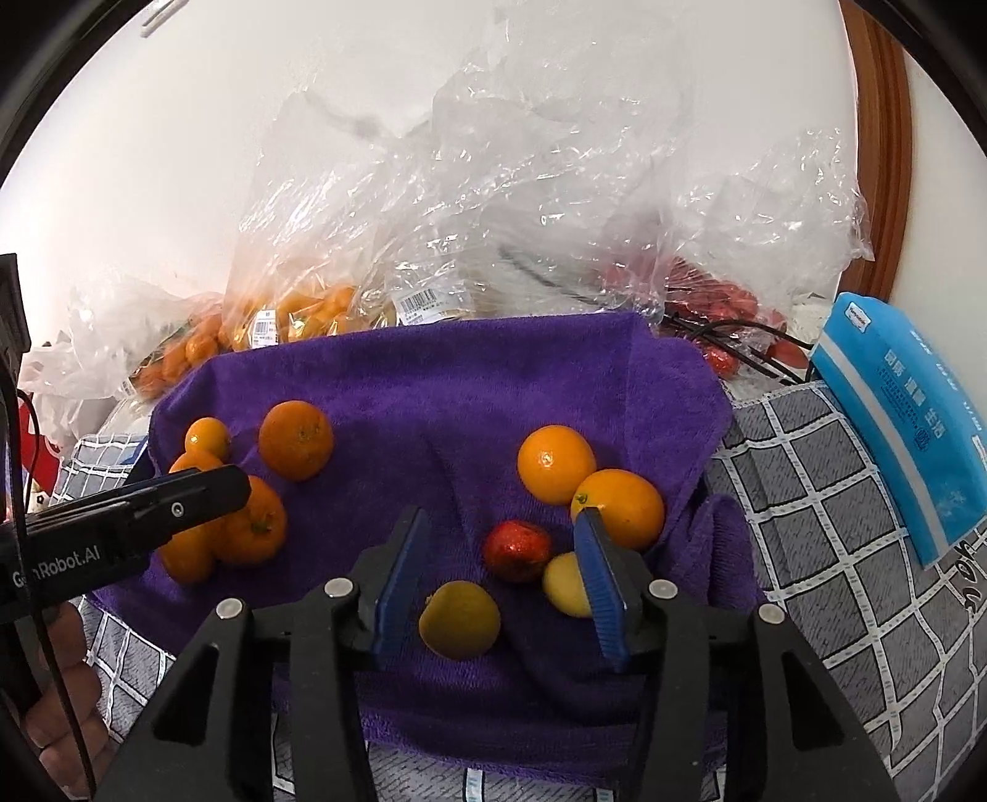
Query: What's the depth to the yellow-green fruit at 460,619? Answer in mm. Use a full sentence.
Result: The yellow-green fruit at 460,619 is at a depth of 108 mm.
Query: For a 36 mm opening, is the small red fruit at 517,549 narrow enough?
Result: yes
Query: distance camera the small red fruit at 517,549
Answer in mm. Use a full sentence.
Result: Relative to the camera, the small red fruit at 517,549 sits at a depth of 127 mm.
